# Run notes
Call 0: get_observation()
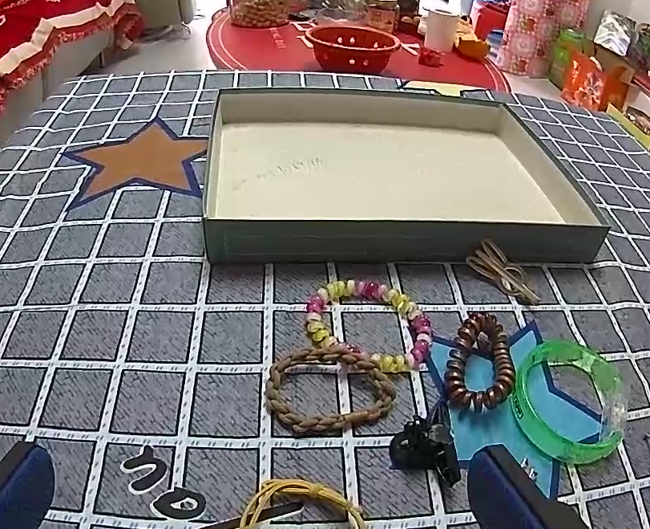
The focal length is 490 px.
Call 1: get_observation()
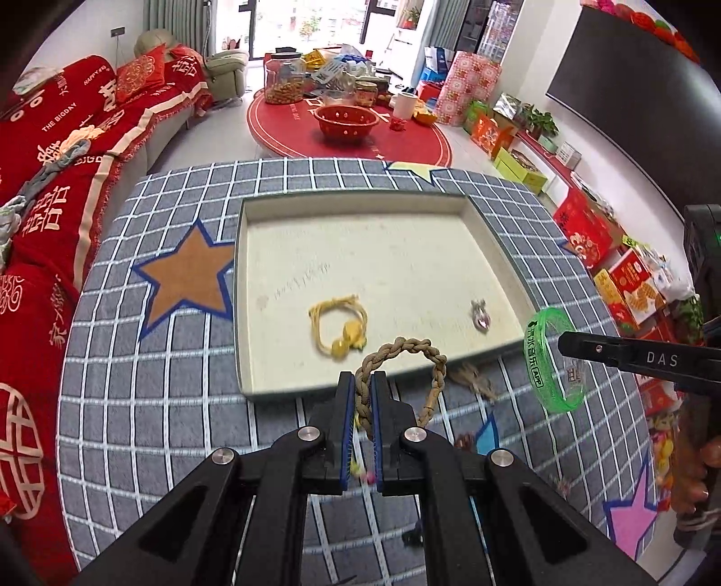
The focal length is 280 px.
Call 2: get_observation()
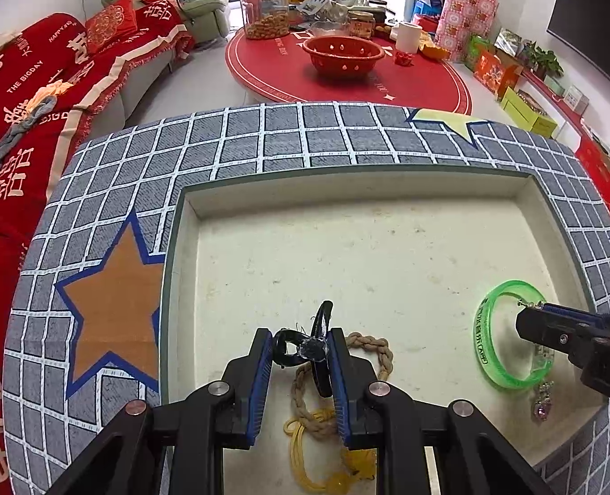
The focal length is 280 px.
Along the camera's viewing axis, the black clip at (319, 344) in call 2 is 0.118 meters out.
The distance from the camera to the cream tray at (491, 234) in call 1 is 0.312 meters.
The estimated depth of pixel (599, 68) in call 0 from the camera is 1.967 meters.
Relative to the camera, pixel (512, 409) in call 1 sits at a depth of 0.228 meters.
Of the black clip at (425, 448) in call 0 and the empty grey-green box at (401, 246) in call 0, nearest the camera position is the black clip.
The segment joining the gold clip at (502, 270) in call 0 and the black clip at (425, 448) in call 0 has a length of 0.144 meters.
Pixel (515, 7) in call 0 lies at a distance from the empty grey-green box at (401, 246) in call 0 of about 2.627 meters.
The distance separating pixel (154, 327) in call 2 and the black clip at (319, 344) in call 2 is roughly 0.110 meters.
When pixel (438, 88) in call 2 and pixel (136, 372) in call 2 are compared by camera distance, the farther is pixel (438, 88) in call 2.
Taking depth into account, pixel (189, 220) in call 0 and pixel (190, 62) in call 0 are 2.141 meters apart.
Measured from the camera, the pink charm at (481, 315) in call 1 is 0.265 meters away.
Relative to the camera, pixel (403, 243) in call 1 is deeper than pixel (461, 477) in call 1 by 0.250 meters.
